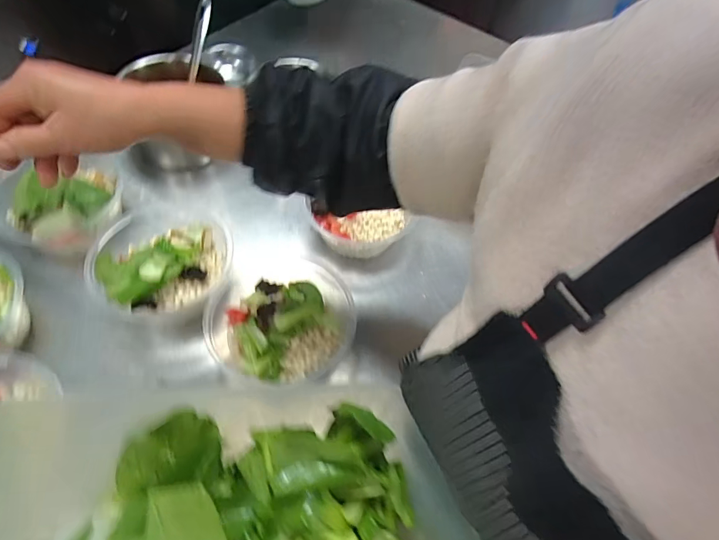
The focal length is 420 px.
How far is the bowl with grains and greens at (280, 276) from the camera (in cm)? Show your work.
Endpoints: (202, 322), (356, 322)
Physical size ~ 18.8 cm
Size in pixels = 356 - 202 = 154 px
Depth = focal length * physical size / size in pixels = 420 * 18.8 / 154 = 51.3 cm
